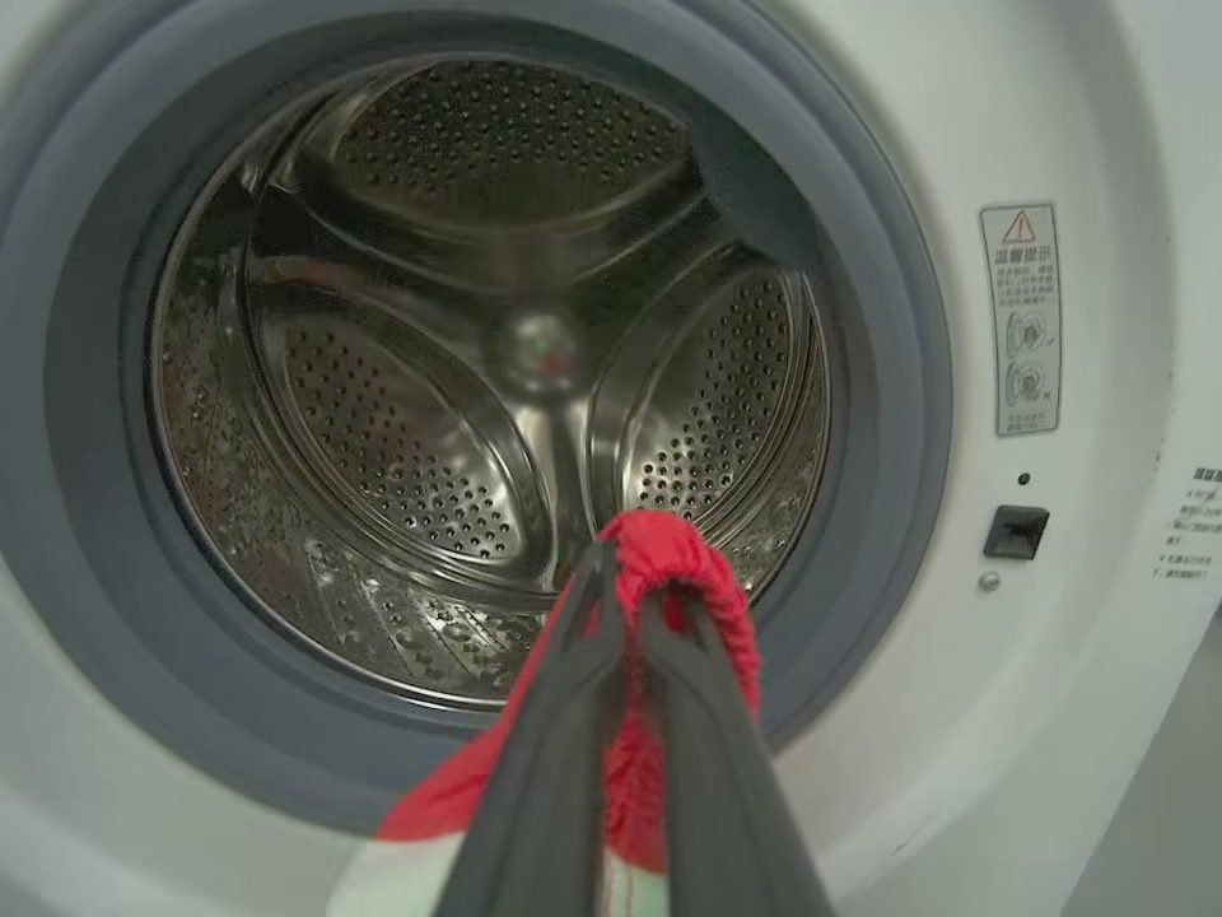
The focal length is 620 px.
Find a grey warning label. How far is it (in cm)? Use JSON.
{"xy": [1021, 317], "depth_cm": 20.4}
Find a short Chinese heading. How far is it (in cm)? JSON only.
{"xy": [1021, 257], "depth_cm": 19.7}
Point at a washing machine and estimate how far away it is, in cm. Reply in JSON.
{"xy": [1111, 126], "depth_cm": 17.8}
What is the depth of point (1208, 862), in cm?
59.6
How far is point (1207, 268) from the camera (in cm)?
18.9
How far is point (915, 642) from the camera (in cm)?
24.3
